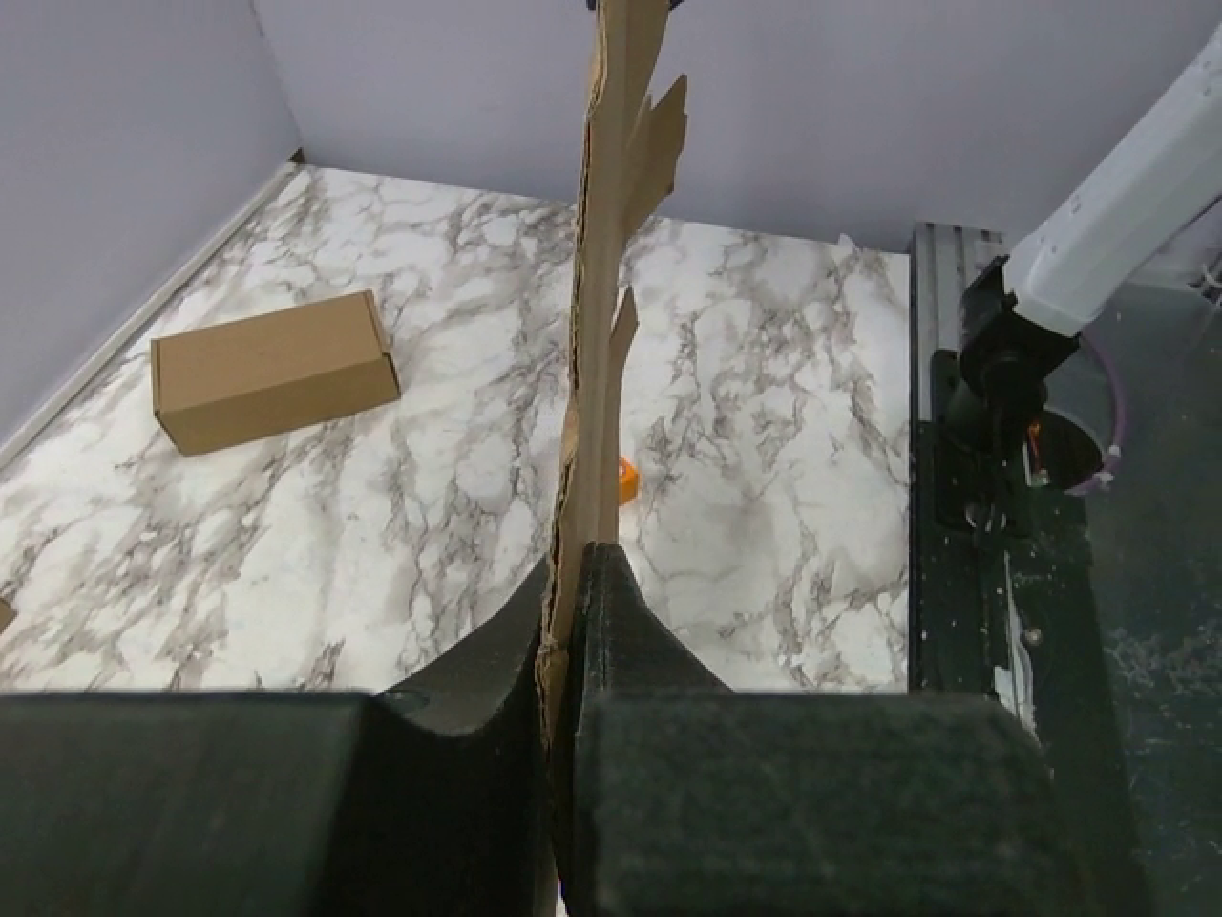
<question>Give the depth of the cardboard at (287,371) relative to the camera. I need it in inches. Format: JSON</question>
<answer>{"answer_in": 23.6}</answer>
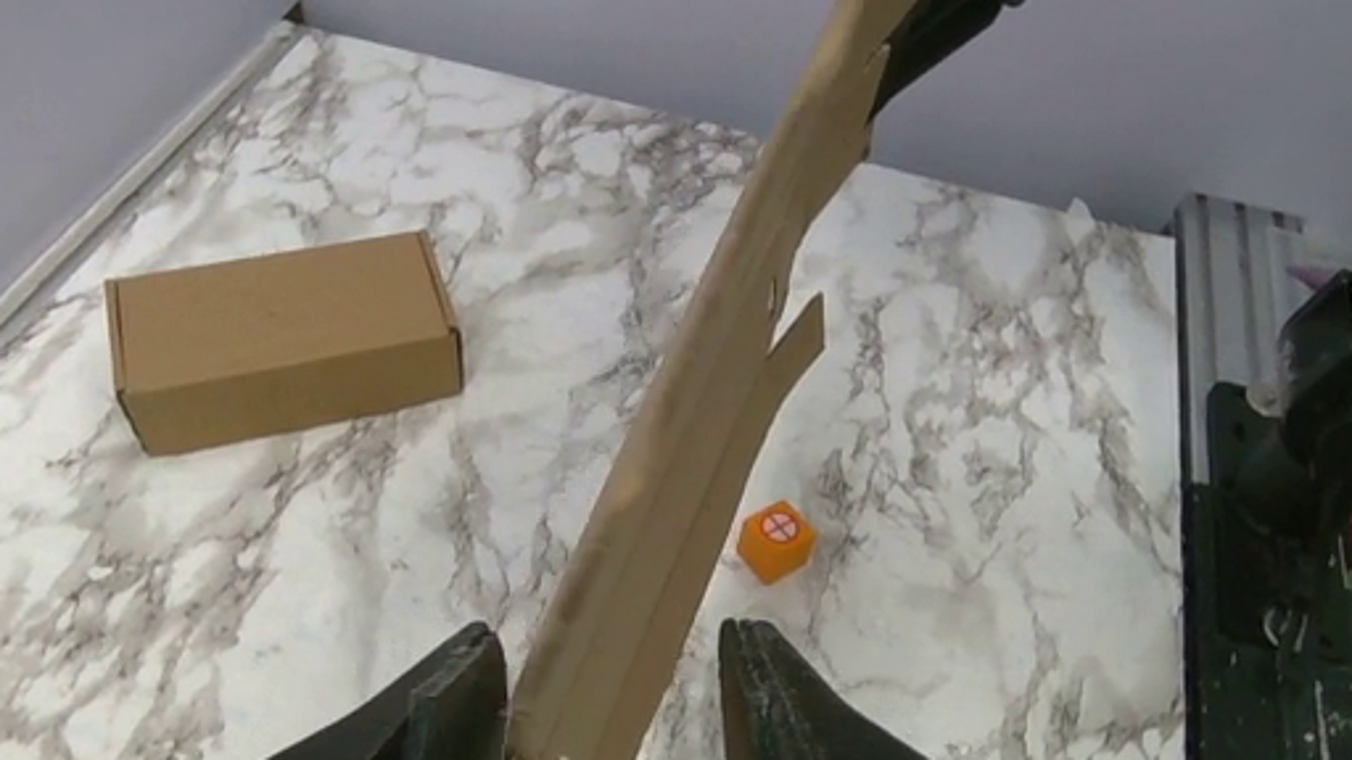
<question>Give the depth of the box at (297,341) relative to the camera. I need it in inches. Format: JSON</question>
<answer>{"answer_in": 22.4}</answer>
